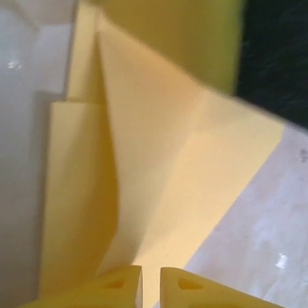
- my fingertips and the folded paper located at 155,163, less than 5 cm apart? (yes/no)
- Yes
